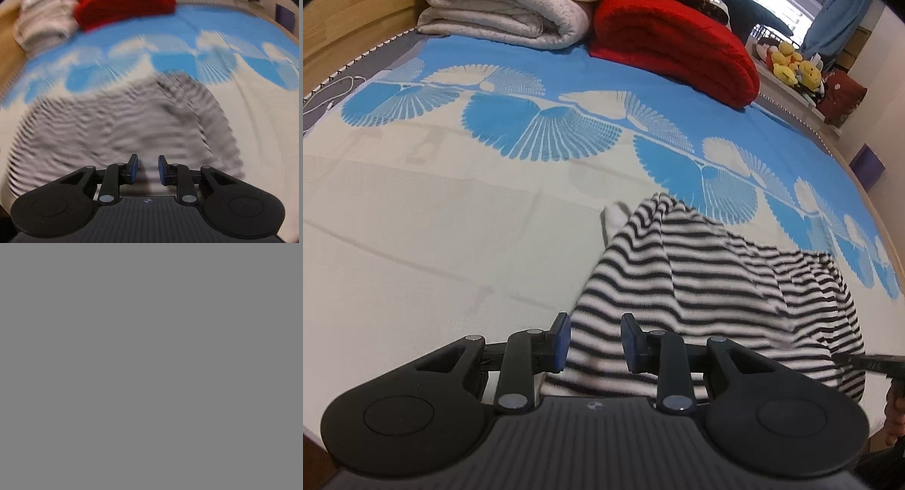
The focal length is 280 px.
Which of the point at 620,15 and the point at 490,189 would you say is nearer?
the point at 490,189

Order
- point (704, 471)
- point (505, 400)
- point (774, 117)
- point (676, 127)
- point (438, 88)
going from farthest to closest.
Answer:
point (774, 117), point (676, 127), point (438, 88), point (505, 400), point (704, 471)

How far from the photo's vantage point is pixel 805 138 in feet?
3.180

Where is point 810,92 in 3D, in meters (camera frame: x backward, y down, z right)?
(-1.080, -0.935, 1.236)

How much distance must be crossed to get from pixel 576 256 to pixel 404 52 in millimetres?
746

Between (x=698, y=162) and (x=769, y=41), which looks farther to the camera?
(x=769, y=41)

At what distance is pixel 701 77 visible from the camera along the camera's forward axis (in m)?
0.716

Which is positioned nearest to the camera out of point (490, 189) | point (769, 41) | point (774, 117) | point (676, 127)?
point (490, 189)

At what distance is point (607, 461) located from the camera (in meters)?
0.043

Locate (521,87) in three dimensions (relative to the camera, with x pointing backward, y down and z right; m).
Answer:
(-0.466, -0.324, -0.150)

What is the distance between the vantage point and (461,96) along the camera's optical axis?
40.6 cm

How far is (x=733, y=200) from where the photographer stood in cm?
45.9

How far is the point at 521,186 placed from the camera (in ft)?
1.086

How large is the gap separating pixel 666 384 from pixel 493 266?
235mm

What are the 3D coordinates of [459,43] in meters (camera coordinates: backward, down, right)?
(-0.538, -0.571, -0.380)

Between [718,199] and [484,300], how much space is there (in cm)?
39.3

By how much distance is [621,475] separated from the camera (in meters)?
0.039

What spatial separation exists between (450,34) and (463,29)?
0.046 meters

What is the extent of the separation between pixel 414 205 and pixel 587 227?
0.211 m

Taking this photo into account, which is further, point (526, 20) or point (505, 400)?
point (526, 20)

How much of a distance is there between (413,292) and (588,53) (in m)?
0.792

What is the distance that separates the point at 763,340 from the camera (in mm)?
235

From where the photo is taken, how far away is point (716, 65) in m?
0.657
